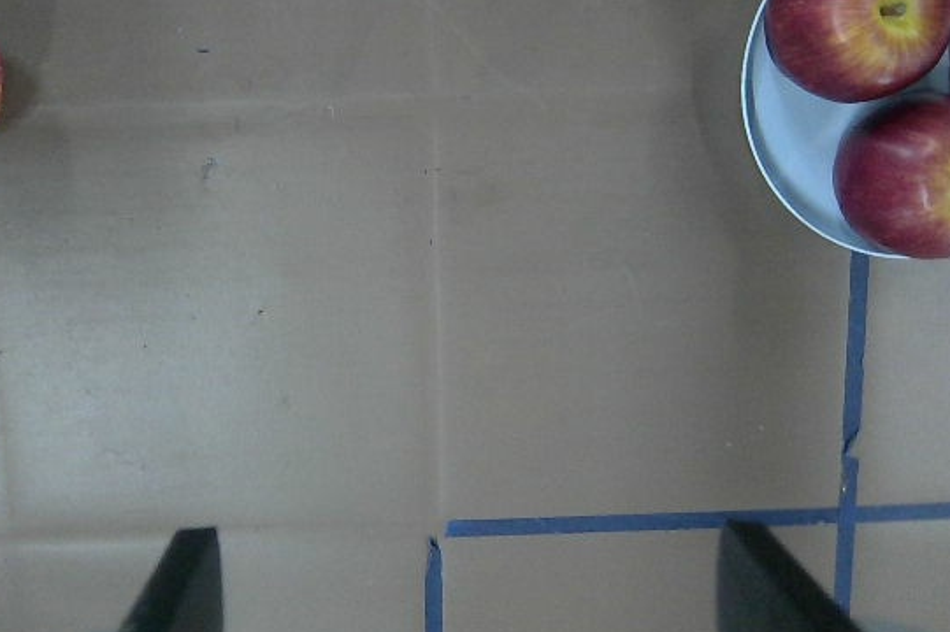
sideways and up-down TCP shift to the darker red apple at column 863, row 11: right: 19cm and up: 14cm
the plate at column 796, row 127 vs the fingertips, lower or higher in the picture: higher
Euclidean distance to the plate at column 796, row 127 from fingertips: 35cm
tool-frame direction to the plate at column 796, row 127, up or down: up
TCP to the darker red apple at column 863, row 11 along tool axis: 21cm
